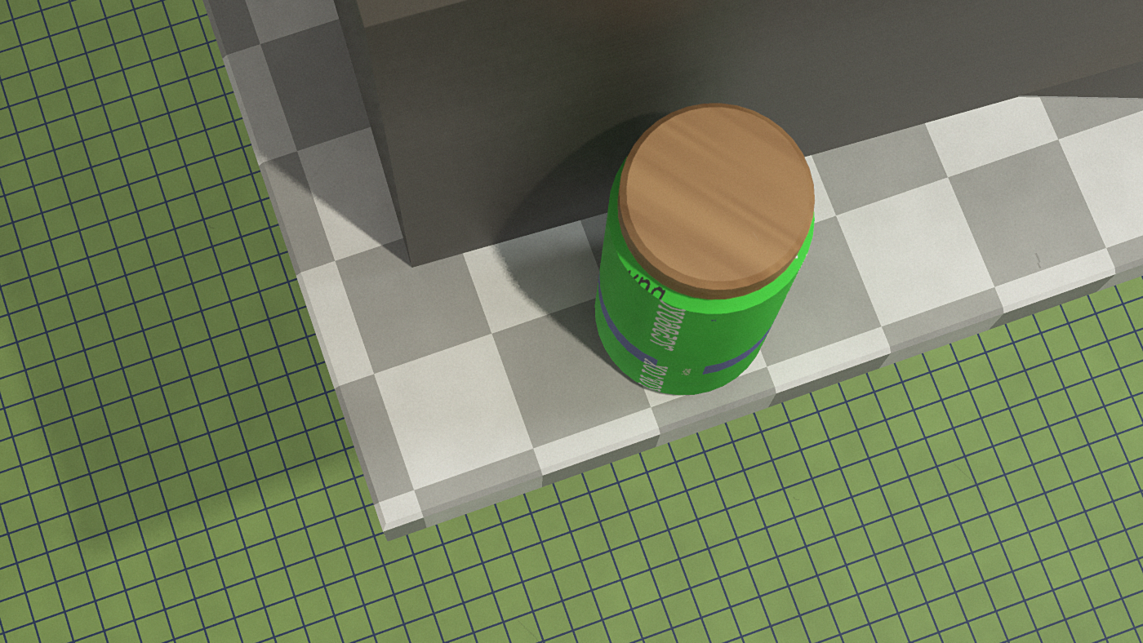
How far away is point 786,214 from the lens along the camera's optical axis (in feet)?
1.887

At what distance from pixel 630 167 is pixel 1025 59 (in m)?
0.188

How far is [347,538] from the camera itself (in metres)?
1.631

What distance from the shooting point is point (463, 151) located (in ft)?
2.003

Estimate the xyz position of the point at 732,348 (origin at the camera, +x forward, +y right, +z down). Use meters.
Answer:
(0.638, 0.052, 0.008)

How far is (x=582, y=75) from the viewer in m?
0.578

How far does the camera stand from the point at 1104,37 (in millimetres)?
695

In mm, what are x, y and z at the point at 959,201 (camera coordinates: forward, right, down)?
(724, 141, -44)

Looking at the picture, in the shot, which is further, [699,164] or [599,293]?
[599,293]

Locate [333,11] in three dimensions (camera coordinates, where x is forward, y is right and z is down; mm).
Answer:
(737, -88, -114)

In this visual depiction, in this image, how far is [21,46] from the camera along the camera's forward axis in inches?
68.11

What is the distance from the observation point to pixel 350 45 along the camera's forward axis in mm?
679

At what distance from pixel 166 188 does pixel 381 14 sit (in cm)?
123.7

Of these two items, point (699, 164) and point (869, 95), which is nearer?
point (699, 164)

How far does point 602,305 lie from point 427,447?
3.34 inches

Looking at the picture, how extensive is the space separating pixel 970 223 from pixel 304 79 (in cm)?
24.8

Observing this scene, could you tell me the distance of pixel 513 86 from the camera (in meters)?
0.571

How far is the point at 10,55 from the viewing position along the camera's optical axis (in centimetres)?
172.8

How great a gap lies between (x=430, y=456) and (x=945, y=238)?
20.1 centimetres

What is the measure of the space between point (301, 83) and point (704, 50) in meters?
0.197
